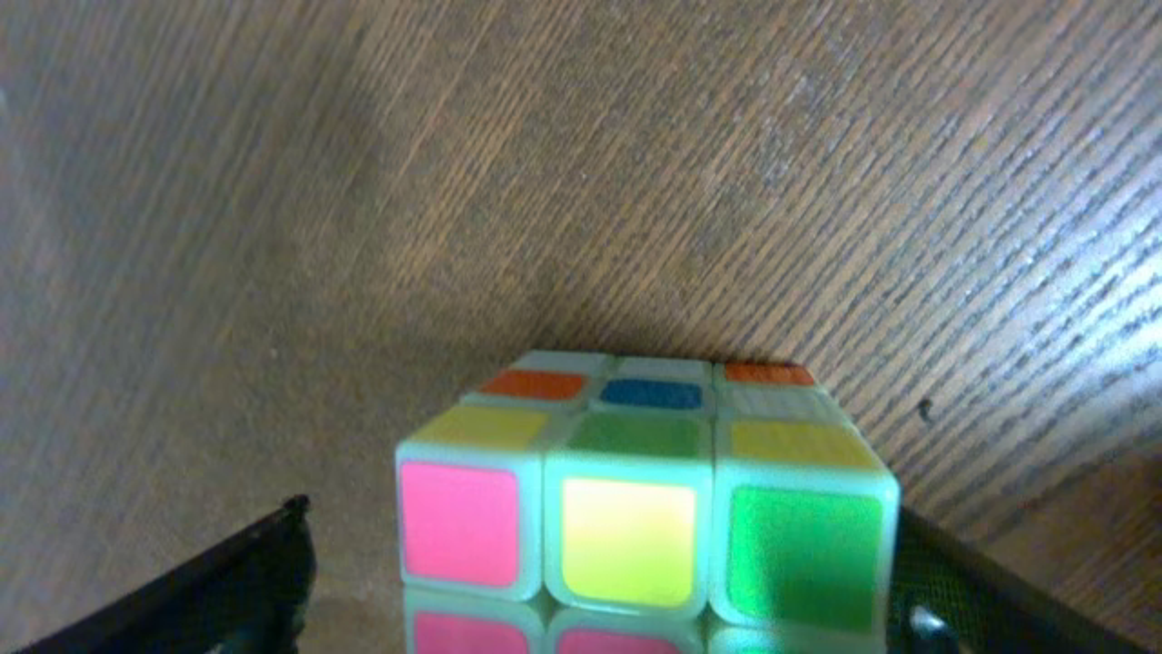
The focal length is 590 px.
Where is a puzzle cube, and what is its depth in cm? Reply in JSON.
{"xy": [469, 462], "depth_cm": 6.9}
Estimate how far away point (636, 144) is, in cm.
11.3
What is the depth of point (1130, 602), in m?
0.108
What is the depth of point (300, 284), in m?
0.134
